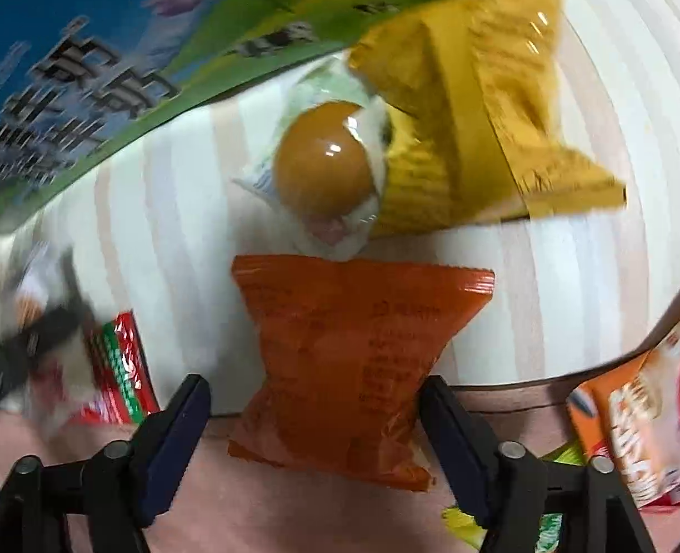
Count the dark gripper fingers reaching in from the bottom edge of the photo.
There are two dark gripper fingers at the bottom edge.

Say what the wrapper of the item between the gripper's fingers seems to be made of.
It seems to be made of thin, shiny plastic film.

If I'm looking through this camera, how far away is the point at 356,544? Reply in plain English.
The camera is 6 inches from the point at 356,544.

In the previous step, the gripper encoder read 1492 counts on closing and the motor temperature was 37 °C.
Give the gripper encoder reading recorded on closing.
1492 counts

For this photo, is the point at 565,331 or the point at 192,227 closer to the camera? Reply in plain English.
The point at 565,331 is the nearer one.

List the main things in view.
In view are an orange-red packet, a gold-yellow packet, a round brown item in clear wrapping, a blue and green printed package, some smaller colourful packets, a striped surface and dark gripper fingers.

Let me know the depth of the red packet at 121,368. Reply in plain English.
Roughly 6 inches.

